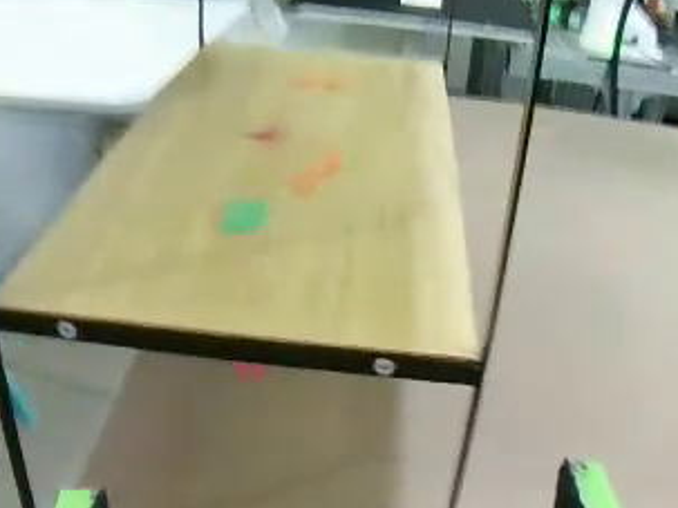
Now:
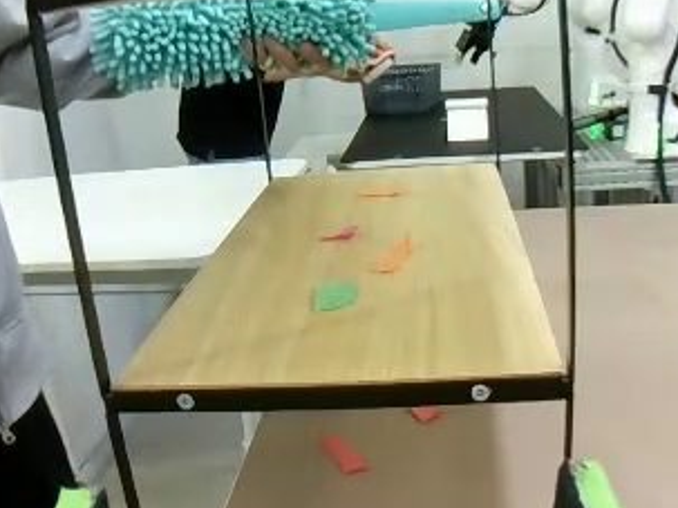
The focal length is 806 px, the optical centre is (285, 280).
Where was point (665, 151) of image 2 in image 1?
[621, 53]
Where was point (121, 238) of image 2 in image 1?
[44, 74]
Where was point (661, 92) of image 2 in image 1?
out of view
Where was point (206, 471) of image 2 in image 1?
hidden
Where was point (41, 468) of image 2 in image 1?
out of view
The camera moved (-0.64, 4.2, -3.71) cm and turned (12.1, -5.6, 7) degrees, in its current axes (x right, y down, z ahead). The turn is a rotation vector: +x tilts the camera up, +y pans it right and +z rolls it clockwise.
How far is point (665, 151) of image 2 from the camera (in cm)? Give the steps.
Match in image 1: (621, 53)
Lens distortion: too large to triangulate
Depth by eye ≈ 185.4 cm
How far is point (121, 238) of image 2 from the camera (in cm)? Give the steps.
Match in image 1: (44, 74)
Lens distortion: too large to triangulate
Depth by eye ≈ 112.2 cm
